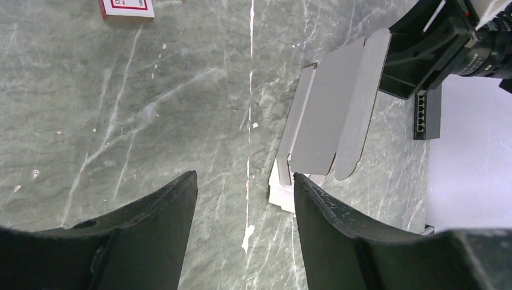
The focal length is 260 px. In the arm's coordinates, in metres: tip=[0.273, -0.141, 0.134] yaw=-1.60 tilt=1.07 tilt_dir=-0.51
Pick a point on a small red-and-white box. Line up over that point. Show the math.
Small red-and-white box: at (139, 11)
Where the gripper would land: (164, 164)
Error right in the picture ≈ -0.031 m
Error up in the picture ≈ 0.125 m
Picture right, in the arm's axes = (cos(yaw), sin(yaw)) = (cos(-1.60), sin(-1.60)) = (-0.029, -1.000)
Picture up, in the arm's axes = (-sin(yaw), cos(yaw)) = (1.000, -0.029)
Move = error right × picture right + error up × picture up = -0.031 × (-0.029, -1.000) + 0.125 × (1.000, -0.029) = (0.126, 0.027) m
Target = tip + move = (0.273, -0.141) + (0.126, 0.027) = (0.399, -0.114) m
Length of the move = √(0.126² + 0.027²) = 0.129 m
Lined up before the move (within 0.02 m)? 0.129 ≥ 0.02, so no
